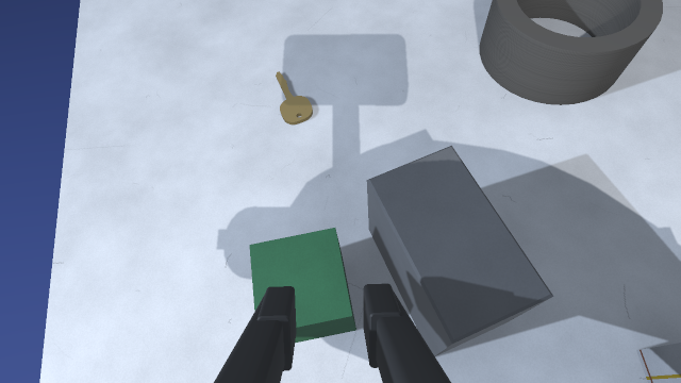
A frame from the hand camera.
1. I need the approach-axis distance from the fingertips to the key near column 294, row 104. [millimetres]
163 millimetres
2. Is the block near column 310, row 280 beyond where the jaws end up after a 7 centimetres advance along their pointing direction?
no
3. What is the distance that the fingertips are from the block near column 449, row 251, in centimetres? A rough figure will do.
6 centimetres
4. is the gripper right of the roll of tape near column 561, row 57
no
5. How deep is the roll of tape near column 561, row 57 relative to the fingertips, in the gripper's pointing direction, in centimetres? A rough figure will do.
11 centimetres
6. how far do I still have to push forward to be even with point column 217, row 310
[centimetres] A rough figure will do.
8 centimetres
